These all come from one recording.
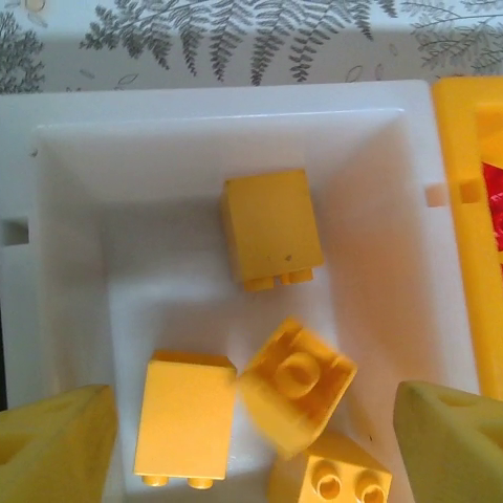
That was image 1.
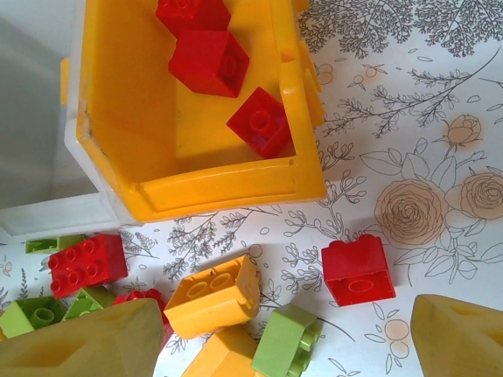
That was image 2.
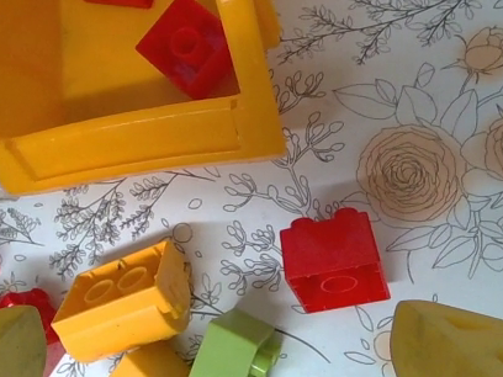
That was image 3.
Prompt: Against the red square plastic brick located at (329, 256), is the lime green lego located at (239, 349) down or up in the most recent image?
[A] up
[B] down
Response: B

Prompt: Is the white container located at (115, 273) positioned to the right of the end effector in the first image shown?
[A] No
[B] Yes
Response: A

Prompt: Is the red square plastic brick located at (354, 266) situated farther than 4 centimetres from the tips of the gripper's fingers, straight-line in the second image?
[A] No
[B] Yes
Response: B

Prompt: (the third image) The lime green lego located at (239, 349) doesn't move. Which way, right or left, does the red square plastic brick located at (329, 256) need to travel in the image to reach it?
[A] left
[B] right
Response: A

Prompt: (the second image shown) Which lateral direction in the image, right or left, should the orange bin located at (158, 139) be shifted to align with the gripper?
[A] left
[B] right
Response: B

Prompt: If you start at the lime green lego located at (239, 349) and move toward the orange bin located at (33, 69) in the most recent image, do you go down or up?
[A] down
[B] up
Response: B

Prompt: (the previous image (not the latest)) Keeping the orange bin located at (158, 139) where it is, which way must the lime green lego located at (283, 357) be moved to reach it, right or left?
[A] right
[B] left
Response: B

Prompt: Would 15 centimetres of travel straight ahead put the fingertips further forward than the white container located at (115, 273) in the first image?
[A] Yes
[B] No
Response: A

